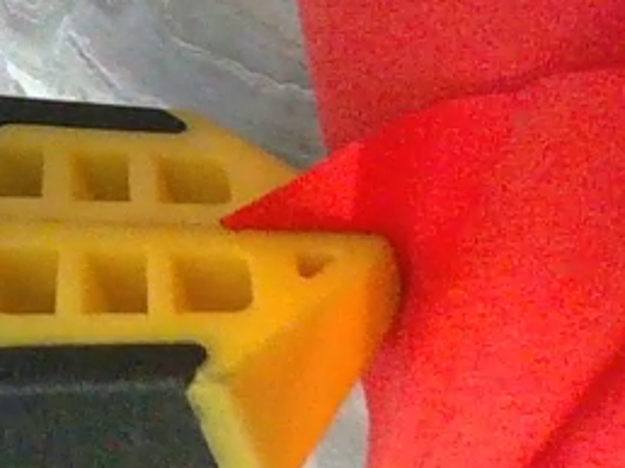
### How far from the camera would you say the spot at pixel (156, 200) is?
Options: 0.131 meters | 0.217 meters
0.131 meters

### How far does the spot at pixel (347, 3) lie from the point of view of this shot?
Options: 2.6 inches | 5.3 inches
5.3 inches

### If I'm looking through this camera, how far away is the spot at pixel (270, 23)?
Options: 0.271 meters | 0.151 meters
0.151 meters

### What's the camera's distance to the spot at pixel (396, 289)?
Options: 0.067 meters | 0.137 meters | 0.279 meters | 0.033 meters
0.137 meters

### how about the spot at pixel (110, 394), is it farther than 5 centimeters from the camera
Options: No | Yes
Yes

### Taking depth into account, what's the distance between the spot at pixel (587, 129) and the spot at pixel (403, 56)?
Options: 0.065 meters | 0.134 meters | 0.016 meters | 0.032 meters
0.032 meters

